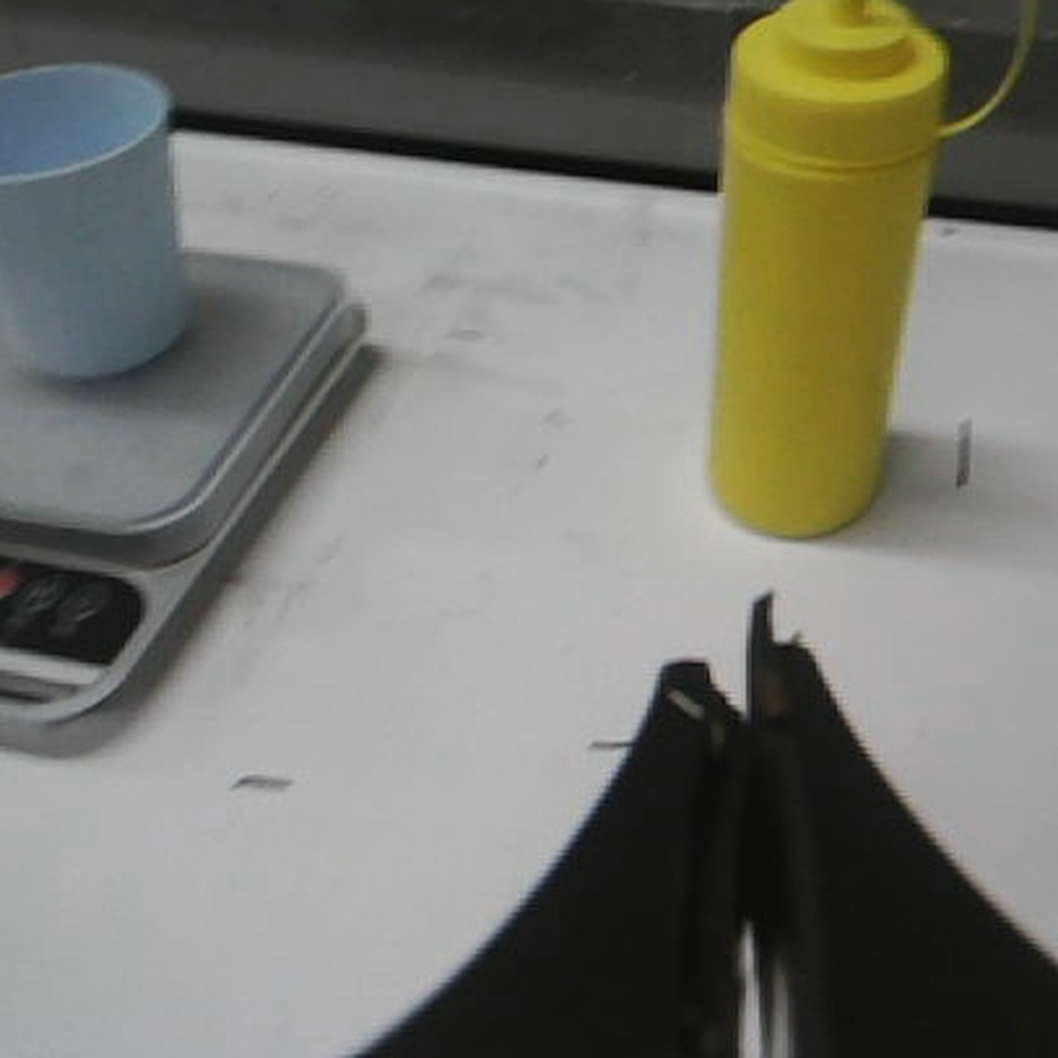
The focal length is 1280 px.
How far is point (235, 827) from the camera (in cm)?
35.1
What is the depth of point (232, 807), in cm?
35.6
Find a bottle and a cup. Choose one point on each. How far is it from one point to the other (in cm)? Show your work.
Bottle: at (838, 76), depth: about 34.7 cm
Cup: at (29, 180), depth: about 37.8 cm
Offset in the image plane: about 23.5 cm
Depth offset = 37.8 - 34.7 = 3.1 cm
Straight-line distance = sqrt(offset in the image plane^2 + depth offset^2) = sqrt(23.5^2 + 3.1^2) = 23.7 cm
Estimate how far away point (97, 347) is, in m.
0.426
